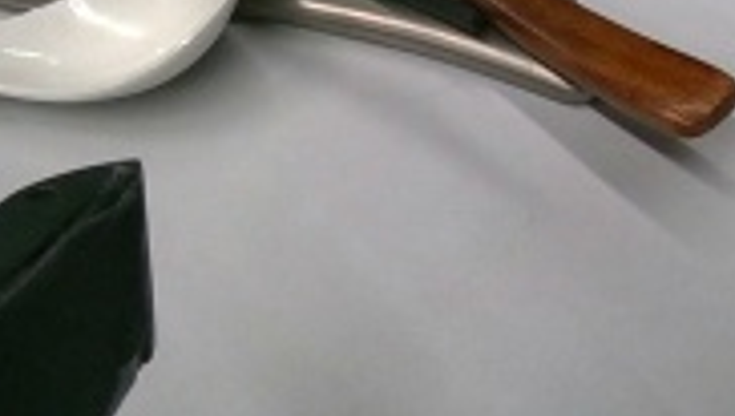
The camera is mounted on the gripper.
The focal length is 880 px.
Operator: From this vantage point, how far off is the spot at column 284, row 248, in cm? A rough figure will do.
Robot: About 17 centimeters.
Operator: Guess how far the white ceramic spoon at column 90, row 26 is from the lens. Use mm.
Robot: About 198 millimeters.
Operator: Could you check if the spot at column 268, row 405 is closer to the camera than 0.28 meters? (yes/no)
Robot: Yes.
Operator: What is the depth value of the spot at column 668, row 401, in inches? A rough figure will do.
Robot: About 5 inches.
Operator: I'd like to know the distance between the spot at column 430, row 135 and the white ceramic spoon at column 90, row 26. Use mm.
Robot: About 81 millimeters.
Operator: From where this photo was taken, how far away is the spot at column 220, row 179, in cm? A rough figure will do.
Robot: About 18 centimeters.
